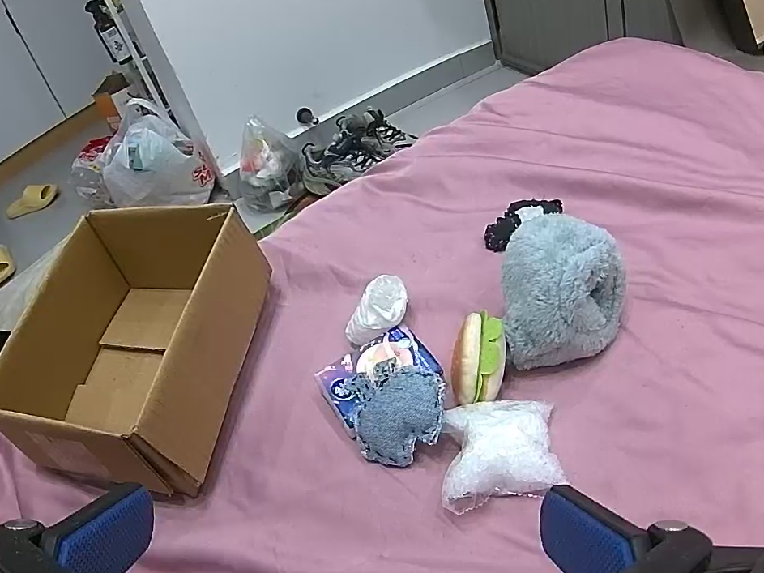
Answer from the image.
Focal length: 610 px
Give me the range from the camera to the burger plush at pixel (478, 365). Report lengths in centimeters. 34.9 cm
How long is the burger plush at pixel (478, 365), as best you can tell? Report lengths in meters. 0.056 m
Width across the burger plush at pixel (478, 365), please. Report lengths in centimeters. 3.1 cm
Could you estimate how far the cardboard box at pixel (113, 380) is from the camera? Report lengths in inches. 19.1 in
